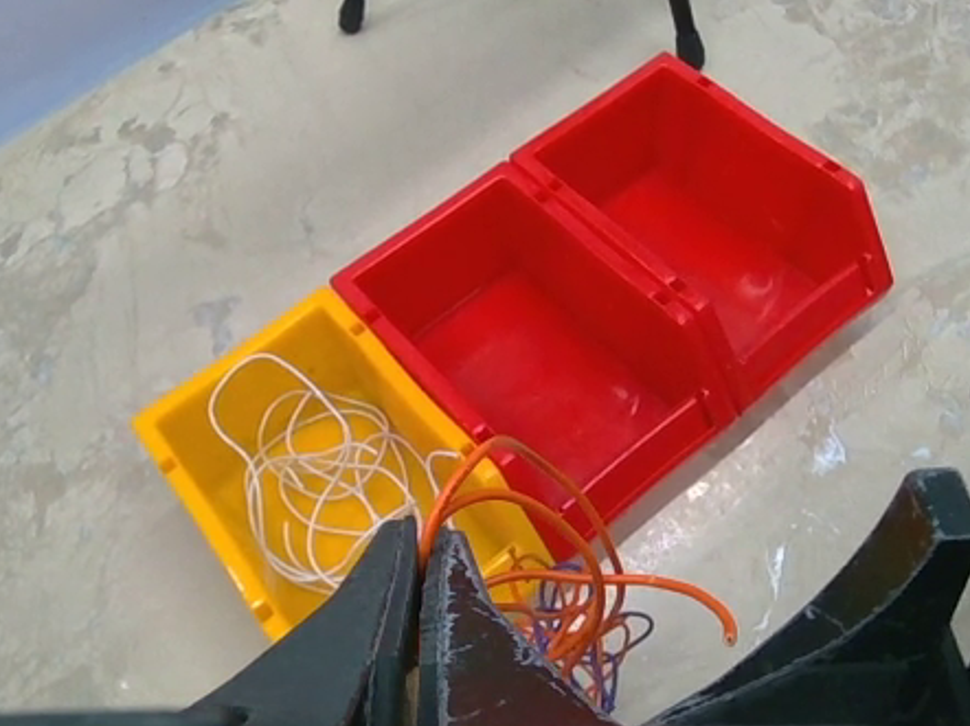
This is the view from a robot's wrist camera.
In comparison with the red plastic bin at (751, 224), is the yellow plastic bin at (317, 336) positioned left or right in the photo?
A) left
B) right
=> A
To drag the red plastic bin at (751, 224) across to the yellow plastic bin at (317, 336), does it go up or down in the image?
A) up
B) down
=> B
